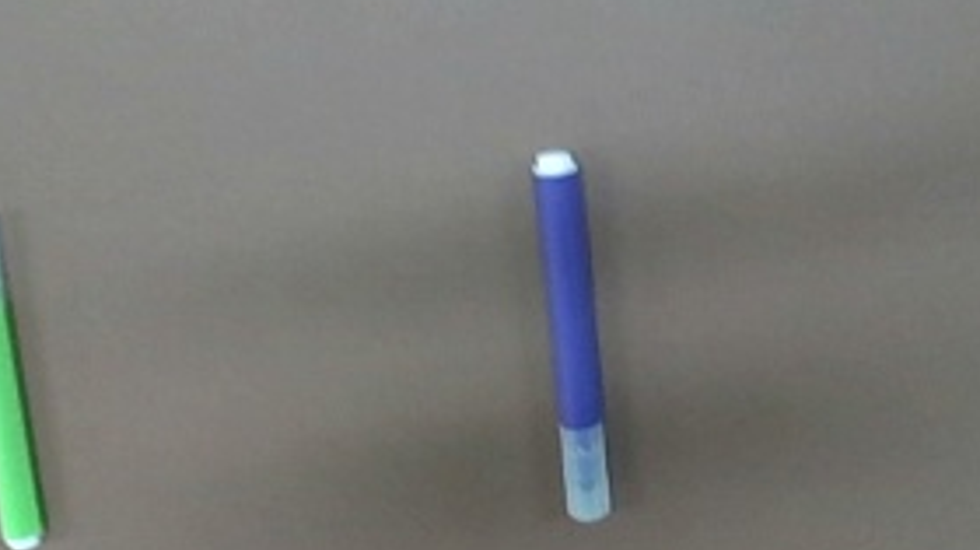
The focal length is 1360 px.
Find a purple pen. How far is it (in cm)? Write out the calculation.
Position in the image: (575, 334)
Edges: (555, 150), (591, 520)
Size in pixels = sqrt((591 - 555)**2 + (520 - 150)**2) = 372 px
Physical size ~ 13.5 cm
Distance from the camera = focal length * physical size / size in pixels = 1360 * 13.5 / 372 = 49.4 cm
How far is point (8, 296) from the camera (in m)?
0.506
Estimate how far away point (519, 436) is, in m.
0.493
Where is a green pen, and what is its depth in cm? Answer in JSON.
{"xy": [1, 380], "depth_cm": 50.8}
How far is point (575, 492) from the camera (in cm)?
49.2
